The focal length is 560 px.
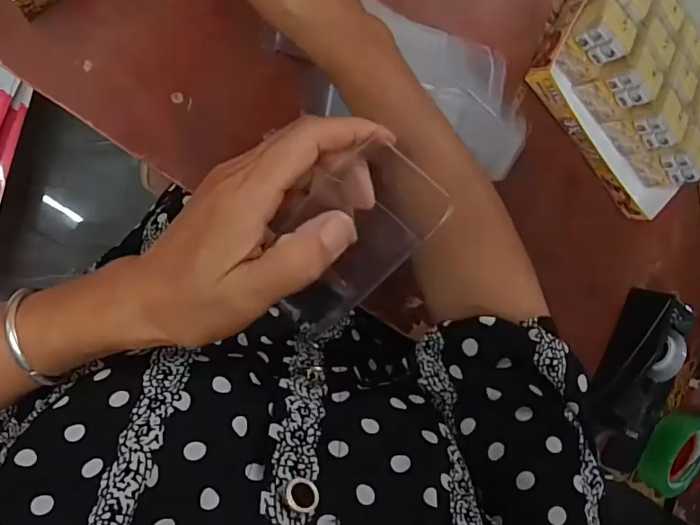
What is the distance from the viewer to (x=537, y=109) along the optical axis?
48.6 centimetres

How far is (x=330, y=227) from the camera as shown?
233 mm

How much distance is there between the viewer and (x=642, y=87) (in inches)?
17.26

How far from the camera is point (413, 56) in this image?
0.41m

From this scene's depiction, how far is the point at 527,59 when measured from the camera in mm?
480

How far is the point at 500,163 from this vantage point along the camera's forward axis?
0.45m

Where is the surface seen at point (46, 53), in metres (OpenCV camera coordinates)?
(-0.211, -0.149, 0.333)

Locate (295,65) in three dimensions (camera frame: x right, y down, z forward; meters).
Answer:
(-0.039, -0.153, 0.415)

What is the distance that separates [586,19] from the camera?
438 mm

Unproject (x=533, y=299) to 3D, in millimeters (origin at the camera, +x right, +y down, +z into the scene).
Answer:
(124, 27, 357)

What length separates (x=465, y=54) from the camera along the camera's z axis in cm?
42.1

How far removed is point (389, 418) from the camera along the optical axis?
29.3 centimetres
